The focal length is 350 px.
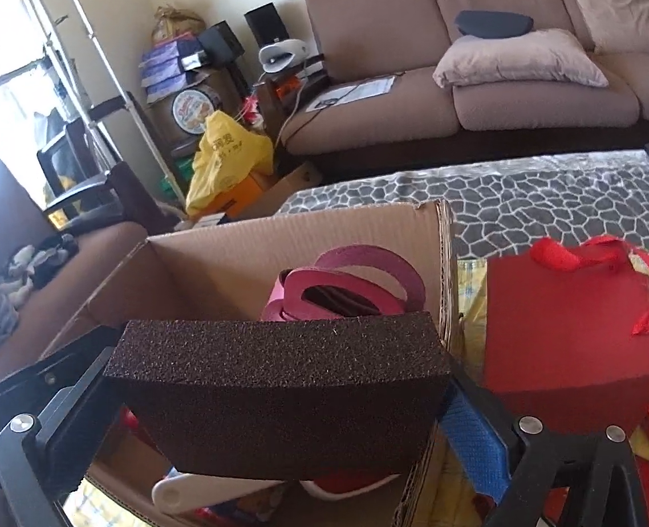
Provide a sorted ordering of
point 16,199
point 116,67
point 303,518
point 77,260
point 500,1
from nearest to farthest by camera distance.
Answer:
1. point 303,518
2. point 77,260
3. point 16,199
4. point 500,1
5. point 116,67

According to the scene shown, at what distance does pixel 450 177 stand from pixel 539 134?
0.575 m

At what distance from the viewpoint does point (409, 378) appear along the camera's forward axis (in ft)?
0.282

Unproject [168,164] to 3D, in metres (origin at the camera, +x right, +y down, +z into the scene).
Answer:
(-0.614, -0.395, 1.257)

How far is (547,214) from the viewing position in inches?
16.09

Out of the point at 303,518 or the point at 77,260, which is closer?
the point at 303,518

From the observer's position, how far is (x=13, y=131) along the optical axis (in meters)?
1.143

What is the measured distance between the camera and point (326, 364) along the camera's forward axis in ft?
0.295

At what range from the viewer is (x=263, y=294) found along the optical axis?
0.389 metres

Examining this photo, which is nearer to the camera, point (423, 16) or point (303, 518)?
point (303, 518)

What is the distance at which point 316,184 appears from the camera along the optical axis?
3.962 feet

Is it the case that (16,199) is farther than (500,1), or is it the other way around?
(500,1)

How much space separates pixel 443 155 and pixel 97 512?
1.168 m

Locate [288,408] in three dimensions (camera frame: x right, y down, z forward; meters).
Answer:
(-0.009, 0.040, 0.090)

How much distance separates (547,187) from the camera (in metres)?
0.449

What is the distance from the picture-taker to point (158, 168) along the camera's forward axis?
5.509ft

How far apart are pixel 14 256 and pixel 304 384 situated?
1.265 metres

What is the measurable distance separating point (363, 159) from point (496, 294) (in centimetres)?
98.8

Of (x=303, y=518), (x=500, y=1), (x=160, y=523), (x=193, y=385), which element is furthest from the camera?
(x=500, y=1)

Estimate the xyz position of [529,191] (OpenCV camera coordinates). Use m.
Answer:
(0.314, -0.103, 0.459)

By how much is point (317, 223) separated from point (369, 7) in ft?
4.861

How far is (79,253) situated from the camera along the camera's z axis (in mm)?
836

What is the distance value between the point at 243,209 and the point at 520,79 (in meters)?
0.993
